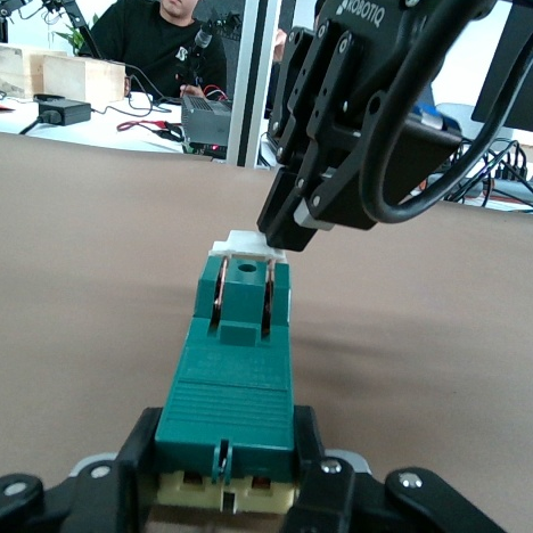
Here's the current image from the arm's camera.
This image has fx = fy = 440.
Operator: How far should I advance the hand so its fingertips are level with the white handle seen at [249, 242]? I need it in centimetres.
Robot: I'd say 7.1cm.
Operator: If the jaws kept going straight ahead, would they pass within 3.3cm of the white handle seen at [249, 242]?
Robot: no
